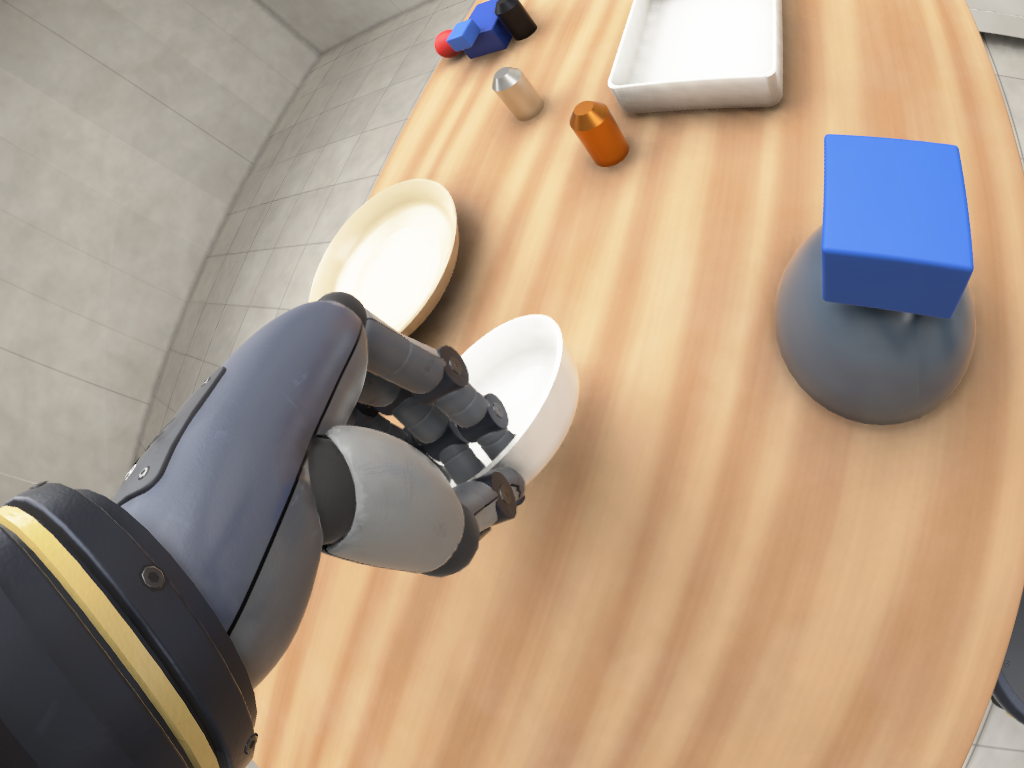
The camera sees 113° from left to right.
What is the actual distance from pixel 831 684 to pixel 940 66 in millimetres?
378

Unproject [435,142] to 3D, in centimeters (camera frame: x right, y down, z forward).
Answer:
(-7.3, -23.0, 45.3)

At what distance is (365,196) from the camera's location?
2.060 m

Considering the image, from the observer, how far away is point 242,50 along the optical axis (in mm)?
2794

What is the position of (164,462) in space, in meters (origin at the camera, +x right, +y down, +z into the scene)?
(-0.060, 0.014, 0.075)

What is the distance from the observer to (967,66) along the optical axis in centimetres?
20.3

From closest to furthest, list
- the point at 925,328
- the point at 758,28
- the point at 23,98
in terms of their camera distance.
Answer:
1. the point at 925,328
2. the point at 758,28
3. the point at 23,98

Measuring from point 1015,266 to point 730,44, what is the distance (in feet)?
0.836

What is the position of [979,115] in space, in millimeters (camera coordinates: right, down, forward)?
(289, -166, 195)

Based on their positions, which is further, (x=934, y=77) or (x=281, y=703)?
(x=281, y=703)

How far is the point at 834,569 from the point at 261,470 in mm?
228

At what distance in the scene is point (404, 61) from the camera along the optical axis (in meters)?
2.404

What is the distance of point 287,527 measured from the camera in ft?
0.255

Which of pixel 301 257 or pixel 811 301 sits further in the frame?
pixel 301 257

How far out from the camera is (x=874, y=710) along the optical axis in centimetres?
15.7

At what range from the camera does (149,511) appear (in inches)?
2.65

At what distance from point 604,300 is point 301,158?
294.5 centimetres

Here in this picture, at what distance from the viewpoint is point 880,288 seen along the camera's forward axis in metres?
0.147

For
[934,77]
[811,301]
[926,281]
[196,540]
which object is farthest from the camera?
[934,77]

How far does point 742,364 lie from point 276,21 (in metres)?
4.237

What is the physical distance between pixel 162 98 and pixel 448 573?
374.1 centimetres

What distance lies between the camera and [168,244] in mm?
2751

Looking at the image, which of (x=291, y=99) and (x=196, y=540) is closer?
(x=196, y=540)
